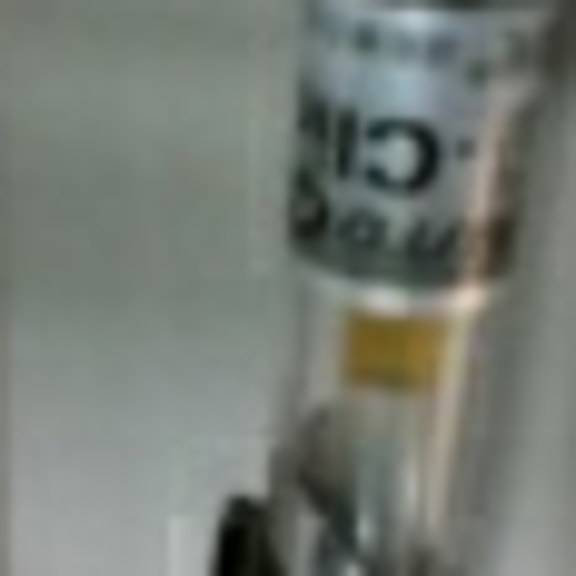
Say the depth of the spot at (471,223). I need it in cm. 7.3 cm
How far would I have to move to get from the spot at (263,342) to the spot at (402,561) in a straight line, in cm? 2.7 cm
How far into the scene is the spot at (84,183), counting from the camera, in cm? 10.2 cm
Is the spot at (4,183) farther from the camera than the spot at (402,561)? yes
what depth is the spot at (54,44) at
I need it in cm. 9.9 cm
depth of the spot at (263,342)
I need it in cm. 10.5 cm
